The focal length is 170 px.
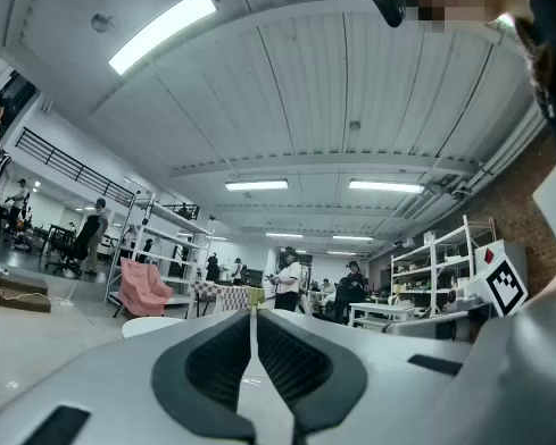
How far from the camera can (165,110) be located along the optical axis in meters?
1.78

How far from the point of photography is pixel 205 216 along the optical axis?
4.41 m

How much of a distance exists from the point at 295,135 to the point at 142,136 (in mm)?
2521

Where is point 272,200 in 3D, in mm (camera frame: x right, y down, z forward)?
(-135, -551, 4226)

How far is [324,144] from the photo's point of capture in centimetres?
235.0

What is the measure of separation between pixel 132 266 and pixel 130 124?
7.421 ft

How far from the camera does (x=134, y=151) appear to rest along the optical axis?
231.4 centimetres

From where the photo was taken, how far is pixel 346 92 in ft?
5.12

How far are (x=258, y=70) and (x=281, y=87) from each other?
0.30 m

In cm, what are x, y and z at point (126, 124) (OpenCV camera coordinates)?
(-234.8, -163.1, 188.7)

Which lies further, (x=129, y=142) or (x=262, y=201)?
(x=262, y=201)

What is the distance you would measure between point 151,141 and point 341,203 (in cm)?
414.5

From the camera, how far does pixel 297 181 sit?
3305mm

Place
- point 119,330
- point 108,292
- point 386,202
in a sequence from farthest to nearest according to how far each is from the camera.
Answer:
point 386,202 > point 108,292 > point 119,330

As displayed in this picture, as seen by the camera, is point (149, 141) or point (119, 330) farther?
point (149, 141)

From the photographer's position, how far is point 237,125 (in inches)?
83.25

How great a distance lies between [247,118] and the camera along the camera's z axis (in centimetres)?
200.4

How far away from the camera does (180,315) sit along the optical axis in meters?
2.59

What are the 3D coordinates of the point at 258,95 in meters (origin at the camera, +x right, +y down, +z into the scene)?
(-0.176, -1.437, 1.683)

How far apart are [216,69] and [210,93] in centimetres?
32.4

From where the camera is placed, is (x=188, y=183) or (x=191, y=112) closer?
(x=191, y=112)

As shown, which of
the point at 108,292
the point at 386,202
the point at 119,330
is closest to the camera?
the point at 119,330

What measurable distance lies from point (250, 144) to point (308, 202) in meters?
2.14
